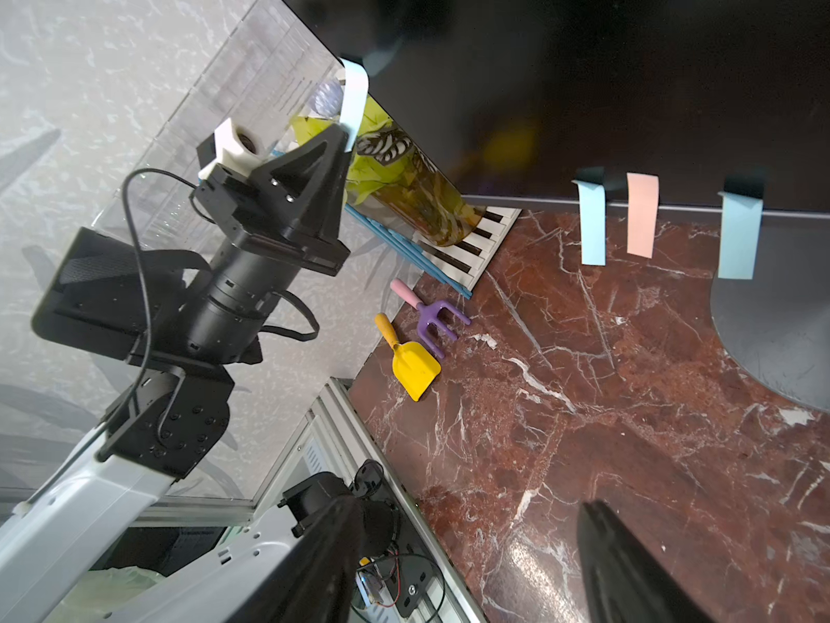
**Question:** How distant is the pink note at pixel <645, 185> from the gripper fingertips? No need to be exact.
**Answer:** 0.23 m

**Question:** How distant is the blue note at pixel <742, 208> from the gripper fingertips? No need to be exact.
**Answer:** 0.23 m

